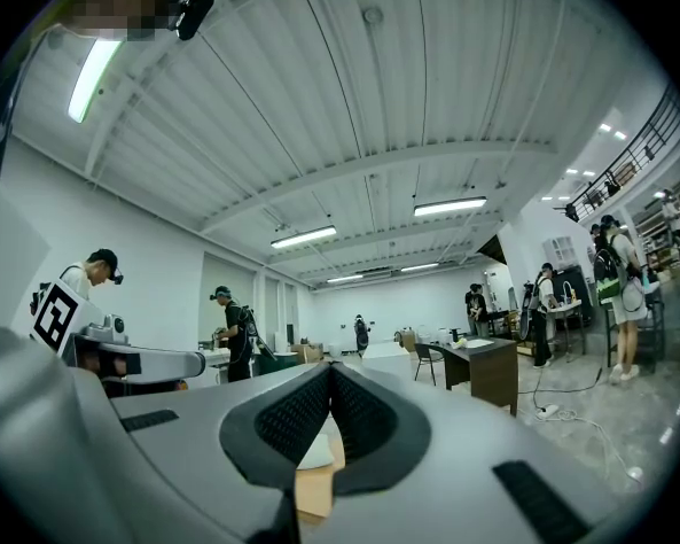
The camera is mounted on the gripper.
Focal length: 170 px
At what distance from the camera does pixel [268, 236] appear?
around 127.7 inches

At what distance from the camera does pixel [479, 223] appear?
around 121.6 inches

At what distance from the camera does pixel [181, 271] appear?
around 83.0 inches

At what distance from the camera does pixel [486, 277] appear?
around 174.7 inches

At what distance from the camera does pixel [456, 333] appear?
around 58.9 inches

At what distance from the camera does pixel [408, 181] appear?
around 88.0 inches

